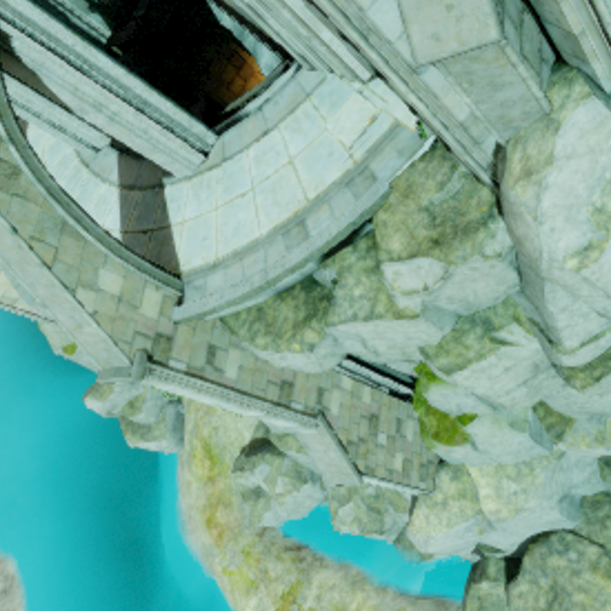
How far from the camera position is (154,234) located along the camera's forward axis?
535 inches

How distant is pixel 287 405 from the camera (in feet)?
47.6

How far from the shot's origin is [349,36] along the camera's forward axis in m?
6.85

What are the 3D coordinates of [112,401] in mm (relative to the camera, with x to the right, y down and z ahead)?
(-8034, 3903, 31362)

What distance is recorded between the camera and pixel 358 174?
10.8 meters

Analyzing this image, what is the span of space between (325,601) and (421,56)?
23.2m

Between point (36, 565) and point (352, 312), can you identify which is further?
point (36, 565)

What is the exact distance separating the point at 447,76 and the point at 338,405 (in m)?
10.5

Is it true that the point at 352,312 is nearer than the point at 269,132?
Yes

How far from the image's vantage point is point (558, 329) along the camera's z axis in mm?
9753

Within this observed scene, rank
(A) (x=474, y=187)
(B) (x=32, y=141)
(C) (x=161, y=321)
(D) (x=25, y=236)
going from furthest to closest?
(B) (x=32, y=141), (C) (x=161, y=321), (D) (x=25, y=236), (A) (x=474, y=187)

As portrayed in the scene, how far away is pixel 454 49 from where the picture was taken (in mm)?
5775

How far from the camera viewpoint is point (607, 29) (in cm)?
579

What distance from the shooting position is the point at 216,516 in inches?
1179

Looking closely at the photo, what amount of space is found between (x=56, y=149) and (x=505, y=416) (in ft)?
39.5

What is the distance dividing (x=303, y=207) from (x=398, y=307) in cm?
228

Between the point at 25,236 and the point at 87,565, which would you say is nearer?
the point at 25,236

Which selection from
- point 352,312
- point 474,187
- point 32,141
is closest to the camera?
point 474,187

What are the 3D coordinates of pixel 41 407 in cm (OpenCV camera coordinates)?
(-1498, 566, 4292)

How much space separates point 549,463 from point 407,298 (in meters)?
8.54

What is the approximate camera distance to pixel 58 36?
10935mm

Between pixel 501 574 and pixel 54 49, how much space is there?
1594cm

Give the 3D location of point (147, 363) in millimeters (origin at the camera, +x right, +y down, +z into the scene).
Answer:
(-2468, 872, 11744)
